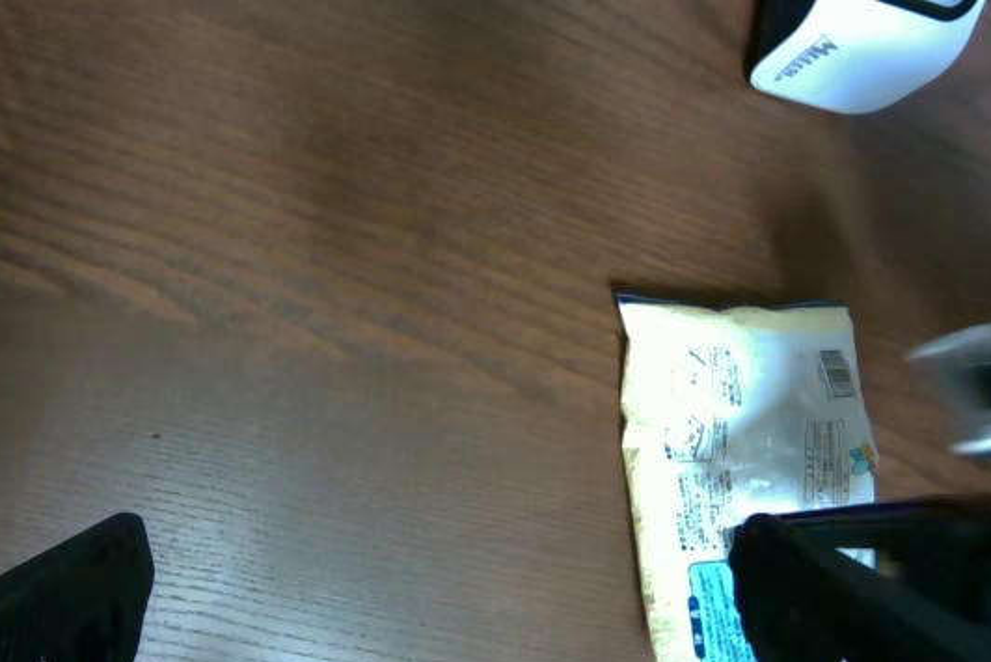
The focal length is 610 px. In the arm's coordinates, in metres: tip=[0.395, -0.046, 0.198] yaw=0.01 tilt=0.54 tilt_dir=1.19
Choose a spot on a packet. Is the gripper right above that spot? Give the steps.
Packet: pixel (749, 441)
Spot straight below the gripper: (340, 421)
Offset right in the picture: about 0.198 m
Offset up in the picture: about -0.008 m
Picture right, in the arm's axes = (cos(yaw), sin(yaw)) = (cos(0.01), sin(0.01)) = (1.000, 0.010)
Picture up, in the arm's axes = (-sin(yaw), cos(yaw)) = (-0.010, 1.000)
Move = offset right * picture right + offset up * picture up = 0.198 * (1.000, 0.010) + (-0.008) * (-0.010, 1.000) = (0.198, -0.006) m
Goal = tip + move = (0.395, -0.046) + (0.198, -0.006) = (0.593, -0.052) m
Distance to move = sqrt(0.198^2 + (-0.006)^2) = 0.198 m
Lined up (within 0.02 m)? 0.198 >= 0.02, so no
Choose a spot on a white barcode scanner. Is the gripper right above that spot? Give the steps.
White barcode scanner: pixel (848, 53)
Spot straight below the gripper: (340, 421)
Offset right in the picture: about 0.246 m
Offset up in the picture: about 0.188 m
Picture right, in the arm's axes = (cos(yaw), sin(yaw)) = (cos(0.01), sin(0.01)) = (1.000, 0.010)
Picture up, in the arm's axes = (-sin(yaw), cos(yaw)) = (-0.010, 1.000)
Move = offset right * picture right + offset up * picture up = 0.246 * (1.000, 0.010) + 0.188 * (-0.010, 1.000) = (0.244, 0.190) m
Goal = tip + move = (0.395, -0.046) + (0.244, 0.190) = (0.639, 0.144) m
Distance to move = sqrt(0.244^2 + 0.190^2) = 0.309 m
Lined up (within 0.02 m)? 0.309 >= 0.02, so no
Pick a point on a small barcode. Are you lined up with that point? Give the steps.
Small barcode: pixel (835, 366)
Spot straight below the gripper: (340, 421)
Offset right in the picture: about 0.242 m
Offset up in the picture: about 0.030 m
Picture right, in the arm's axes = (cos(yaw), sin(yaw)) = (cos(0.01), sin(0.01)) = (1.000, 0.010)
Picture up, in the arm's axes = (-sin(yaw), cos(yaw)) = (-0.010, 1.000)
Move = offset right * picture right + offset up * picture up = 0.242 * (1.000, 0.010) + 0.030 * (-0.010, 1.000) = (0.242, 0.032) m
Goal = tip + move = (0.395, -0.046) + (0.242, 0.032) = (0.637, -0.014) m
Distance to move = sqrt(0.242^2 + 0.032^2) = 0.244 m
Lined up (within 0.02 m)? 0.244 >= 0.02, so no
